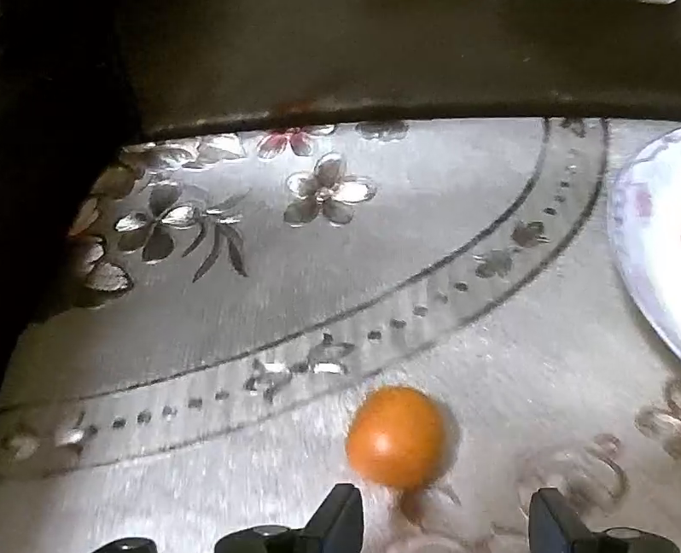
> What distance separates the spot at (x=445, y=304) from the camera?
24.9 cm
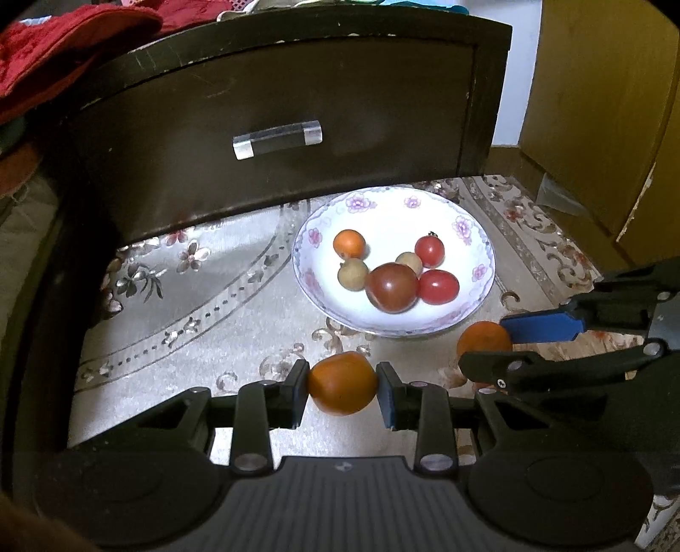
> What distance separates the spot at (x=94, y=342) from the camera?
25.7 cm
